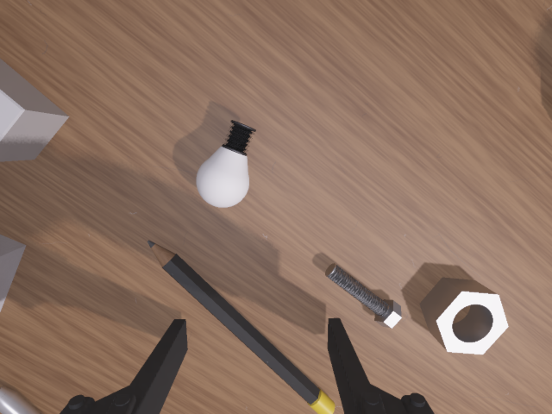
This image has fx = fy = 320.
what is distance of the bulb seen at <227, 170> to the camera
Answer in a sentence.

It's 130 millimetres away.

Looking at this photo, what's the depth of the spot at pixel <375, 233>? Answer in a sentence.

I'd say 161 millimetres.

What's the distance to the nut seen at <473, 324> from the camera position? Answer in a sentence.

It's 166 millimetres away.

